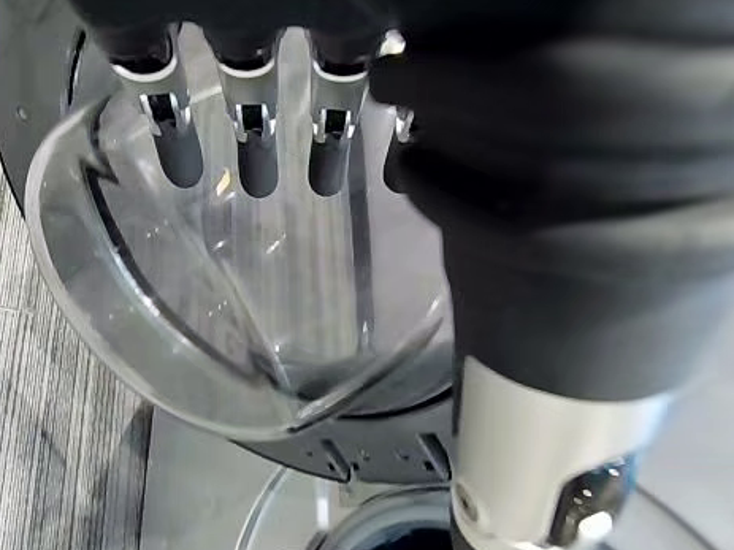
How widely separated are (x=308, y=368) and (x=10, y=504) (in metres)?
0.403

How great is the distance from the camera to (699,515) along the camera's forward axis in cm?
30.2

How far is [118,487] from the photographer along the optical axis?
0.592m

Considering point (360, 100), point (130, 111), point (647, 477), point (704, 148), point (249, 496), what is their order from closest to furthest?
point (704, 148) < point (360, 100) < point (130, 111) < point (647, 477) < point (249, 496)

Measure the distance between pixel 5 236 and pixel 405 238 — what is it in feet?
1.678

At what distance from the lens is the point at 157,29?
0.336ft

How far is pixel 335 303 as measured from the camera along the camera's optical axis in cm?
32.4

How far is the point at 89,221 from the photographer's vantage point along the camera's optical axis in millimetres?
307

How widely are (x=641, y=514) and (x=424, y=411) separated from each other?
144 millimetres

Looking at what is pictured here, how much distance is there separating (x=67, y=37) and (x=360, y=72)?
0.748ft

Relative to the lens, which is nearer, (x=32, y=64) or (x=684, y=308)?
(x=684, y=308)

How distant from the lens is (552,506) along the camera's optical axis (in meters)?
0.087

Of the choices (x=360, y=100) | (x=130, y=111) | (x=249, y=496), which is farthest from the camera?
(x=249, y=496)

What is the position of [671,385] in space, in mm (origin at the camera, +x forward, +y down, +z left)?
(77, 17, -45)

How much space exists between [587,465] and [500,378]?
20 millimetres

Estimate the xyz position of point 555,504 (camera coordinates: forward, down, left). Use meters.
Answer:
(0.087, 0.040, -0.032)

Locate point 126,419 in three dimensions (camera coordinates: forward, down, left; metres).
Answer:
(0.624, 0.191, 0.320)

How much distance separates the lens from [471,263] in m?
0.072

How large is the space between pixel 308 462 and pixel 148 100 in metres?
0.343

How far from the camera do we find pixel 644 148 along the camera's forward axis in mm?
56

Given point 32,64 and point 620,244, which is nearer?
point 620,244

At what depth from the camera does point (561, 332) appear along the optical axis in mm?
70

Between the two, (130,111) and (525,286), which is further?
(130,111)
